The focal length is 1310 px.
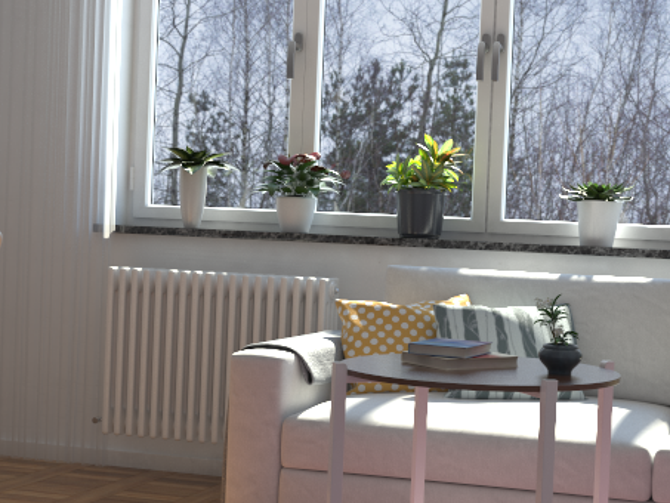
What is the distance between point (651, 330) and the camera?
409cm

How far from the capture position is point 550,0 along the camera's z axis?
4.85m

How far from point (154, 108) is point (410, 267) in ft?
4.98

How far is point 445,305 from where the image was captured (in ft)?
13.4

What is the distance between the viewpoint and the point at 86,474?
16.5ft

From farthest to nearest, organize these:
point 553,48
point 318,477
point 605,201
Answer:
point 553,48, point 605,201, point 318,477

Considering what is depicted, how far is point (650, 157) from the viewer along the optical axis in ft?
15.5

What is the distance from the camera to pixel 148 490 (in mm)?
4755

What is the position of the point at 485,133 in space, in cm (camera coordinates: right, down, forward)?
(57, -44, 490)

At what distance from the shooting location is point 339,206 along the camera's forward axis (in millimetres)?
5157

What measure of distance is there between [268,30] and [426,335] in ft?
5.56

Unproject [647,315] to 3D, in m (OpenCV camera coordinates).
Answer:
(0.99, 0.21, 4.11)

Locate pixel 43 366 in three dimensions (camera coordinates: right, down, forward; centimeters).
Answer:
(-112, 45, 525)

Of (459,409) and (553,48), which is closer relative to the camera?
(459,409)

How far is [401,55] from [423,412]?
2.21 m

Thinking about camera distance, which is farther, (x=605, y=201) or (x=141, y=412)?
(x=141, y=412)

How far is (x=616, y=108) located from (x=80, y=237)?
2.10 m

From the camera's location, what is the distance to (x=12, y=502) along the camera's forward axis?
4.52m

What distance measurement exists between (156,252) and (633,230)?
183cm

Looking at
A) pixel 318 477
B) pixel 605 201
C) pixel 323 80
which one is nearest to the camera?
pixel 318 477

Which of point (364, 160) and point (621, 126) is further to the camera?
point (364, 160)

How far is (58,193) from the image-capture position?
17.1ft

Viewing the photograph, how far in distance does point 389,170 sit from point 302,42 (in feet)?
2.28
